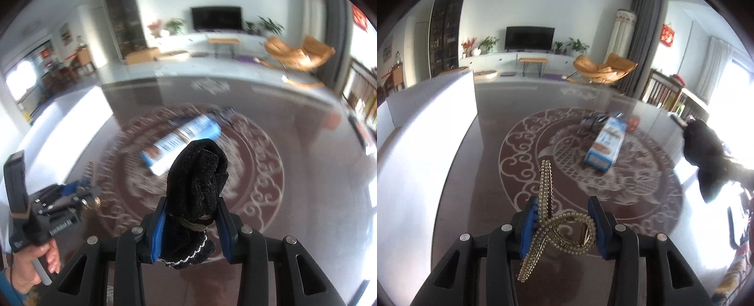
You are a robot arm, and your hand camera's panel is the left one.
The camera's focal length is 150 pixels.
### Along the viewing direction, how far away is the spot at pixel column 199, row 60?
About 211.5 centimetres

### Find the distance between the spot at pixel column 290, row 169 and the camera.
About 21.6 centimetres

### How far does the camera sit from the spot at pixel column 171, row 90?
About 43.2 centimetres

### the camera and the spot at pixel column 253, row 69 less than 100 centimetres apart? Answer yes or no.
No

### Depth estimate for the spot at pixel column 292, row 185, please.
About 19.8 centimetres

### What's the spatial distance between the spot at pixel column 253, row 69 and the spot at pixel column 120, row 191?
About 215.5 centimetres

